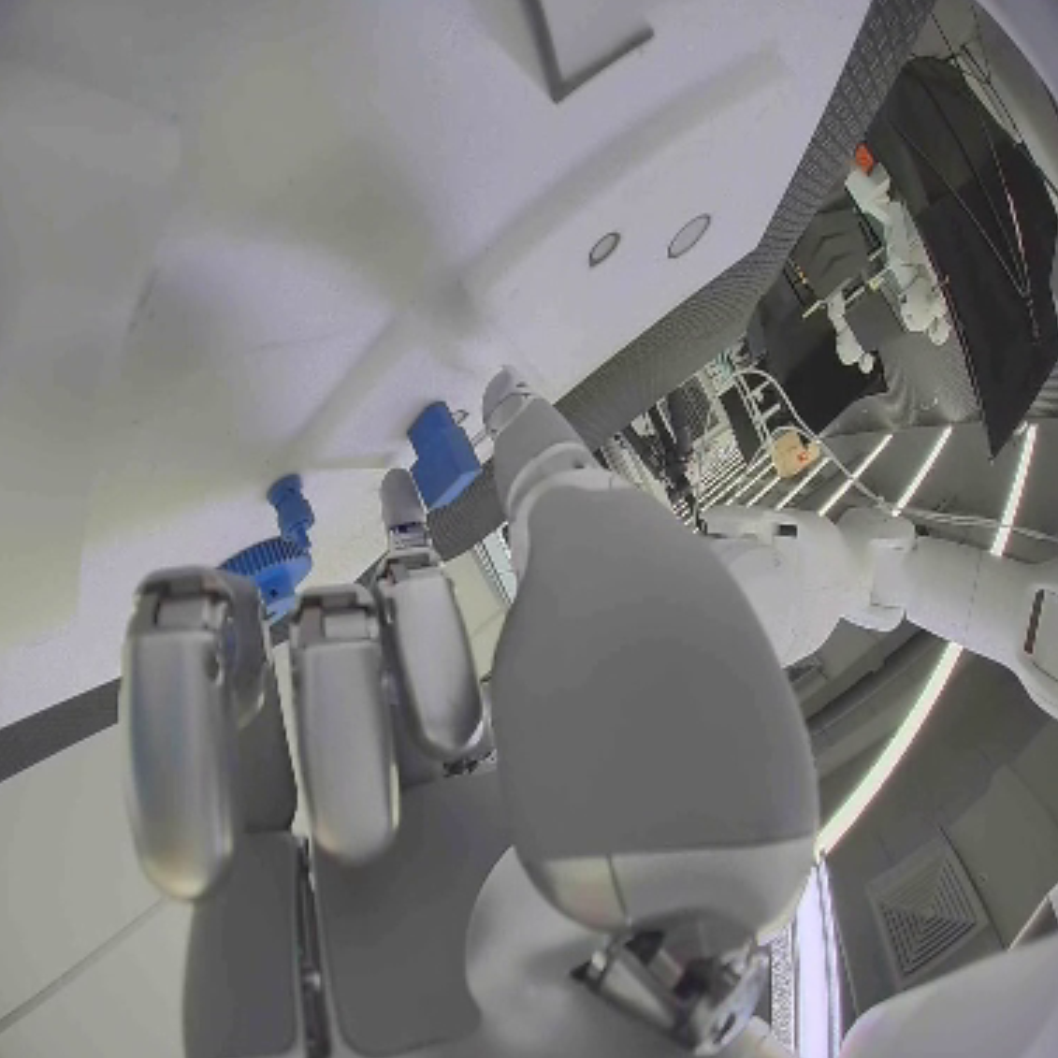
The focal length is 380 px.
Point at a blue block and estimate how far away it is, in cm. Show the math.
Location: (447, 464)
Edges: (421, 415), (457, 494)
Apparent span = √((457 - 421)² + (494 - 415)²) = 87 px
True span ≈ 3.0 cm
Depth = focal length × true span / apparent span = 380 × 3.0 / 87 = 13.1 cm
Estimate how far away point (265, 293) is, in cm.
6.3
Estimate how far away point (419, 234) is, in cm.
7.6
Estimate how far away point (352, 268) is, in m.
0.073
